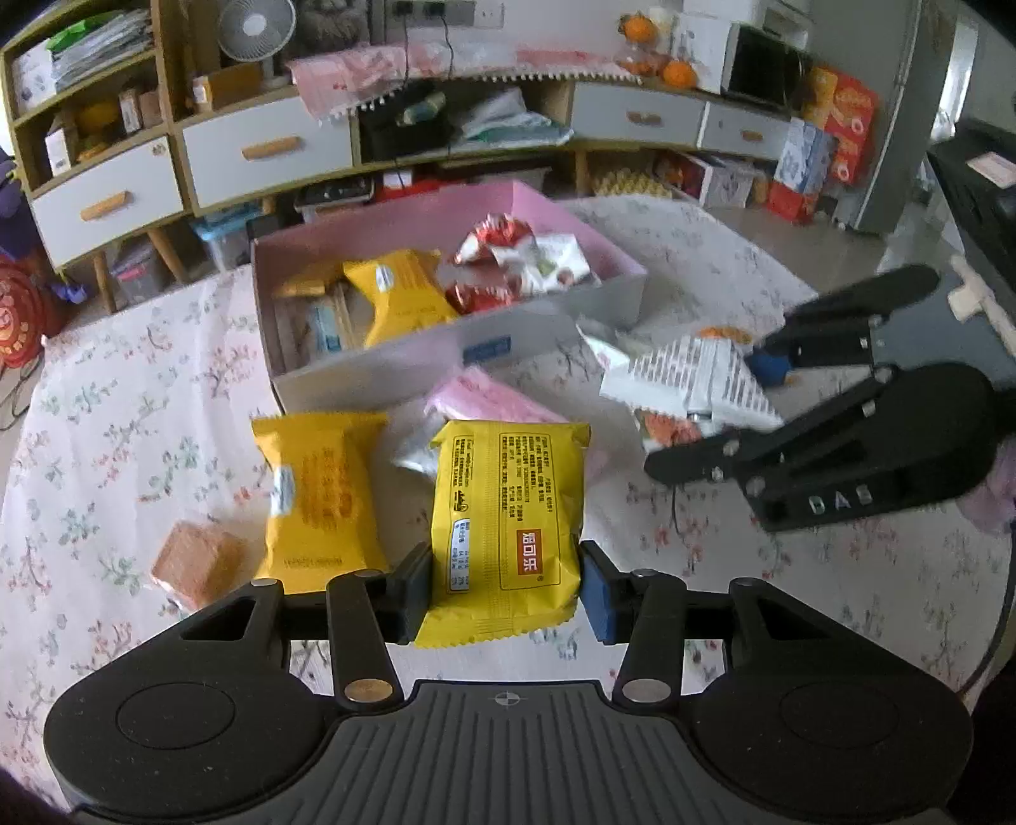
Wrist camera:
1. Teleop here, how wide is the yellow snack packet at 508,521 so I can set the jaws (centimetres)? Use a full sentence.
Measured across, the yellow snack packet at 508,521 comes to 4 centimetres.
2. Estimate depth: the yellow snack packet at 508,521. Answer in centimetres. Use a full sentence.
Seen from the camera, the yellow snack packet at 508,521 lies at a depth of 14 centimetres.
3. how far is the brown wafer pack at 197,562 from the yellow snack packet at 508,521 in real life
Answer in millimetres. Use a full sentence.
The actual distance between the yellow snack packet at 508,521 and the brown wafer pack at 197,562 is close to 157 millimetres.
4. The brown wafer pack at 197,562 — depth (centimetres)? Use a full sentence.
The brown wafer pack at 197,562 appears at a camera distance of 18 centimetres.
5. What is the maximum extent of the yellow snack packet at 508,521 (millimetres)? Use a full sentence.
Lengthwise, the yellow snack packet at 508,521 comes in at around 70 millimetres.
